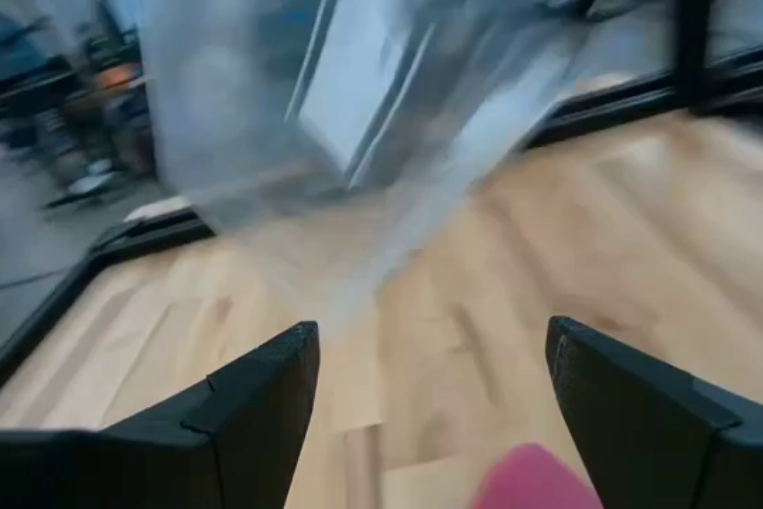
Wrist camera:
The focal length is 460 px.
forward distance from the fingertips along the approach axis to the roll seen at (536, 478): 0.079 m
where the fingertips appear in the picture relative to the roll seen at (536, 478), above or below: above
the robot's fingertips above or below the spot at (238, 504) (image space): above
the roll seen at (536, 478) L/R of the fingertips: right
